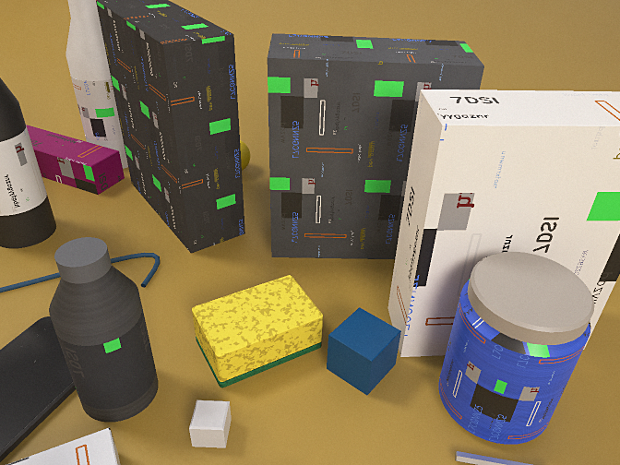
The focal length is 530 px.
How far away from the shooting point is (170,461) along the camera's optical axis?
0.37m

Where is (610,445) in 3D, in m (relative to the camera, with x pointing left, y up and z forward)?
(-0.218, -0.154, 0.379)

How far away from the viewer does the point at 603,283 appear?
408 mm

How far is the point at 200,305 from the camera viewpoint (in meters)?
0.43

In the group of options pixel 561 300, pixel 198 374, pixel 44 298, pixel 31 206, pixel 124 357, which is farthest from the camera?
pixel 31 206

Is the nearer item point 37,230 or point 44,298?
point 44,298

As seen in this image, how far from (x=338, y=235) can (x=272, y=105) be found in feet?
0.49

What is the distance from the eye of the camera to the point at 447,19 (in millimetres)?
1369

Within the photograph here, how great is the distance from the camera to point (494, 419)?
360 mm

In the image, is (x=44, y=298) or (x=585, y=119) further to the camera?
(x=44, y=298)

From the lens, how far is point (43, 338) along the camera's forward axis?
0.44m

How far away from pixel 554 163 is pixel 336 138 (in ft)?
0.63

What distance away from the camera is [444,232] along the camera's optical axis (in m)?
0.37

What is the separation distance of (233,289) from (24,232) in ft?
0.73

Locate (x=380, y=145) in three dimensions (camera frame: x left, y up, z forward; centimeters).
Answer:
(-6.3, 7.8, 47.4)

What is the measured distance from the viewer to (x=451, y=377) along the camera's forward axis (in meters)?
0.38

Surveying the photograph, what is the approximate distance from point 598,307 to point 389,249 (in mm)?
197
